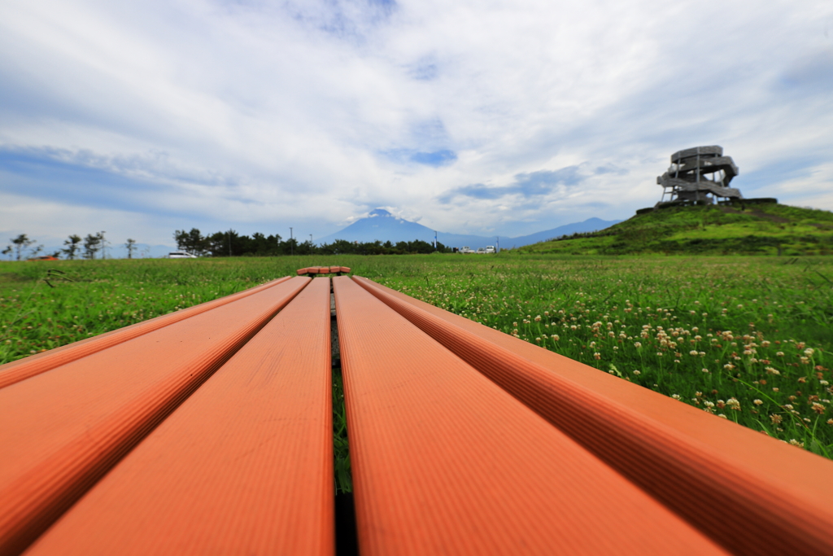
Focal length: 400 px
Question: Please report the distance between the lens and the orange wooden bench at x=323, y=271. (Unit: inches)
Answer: 129.2 in.

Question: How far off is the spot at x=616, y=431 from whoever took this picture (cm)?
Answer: 210.0 cm.

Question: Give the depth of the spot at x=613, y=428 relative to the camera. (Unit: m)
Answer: 2.100 m.

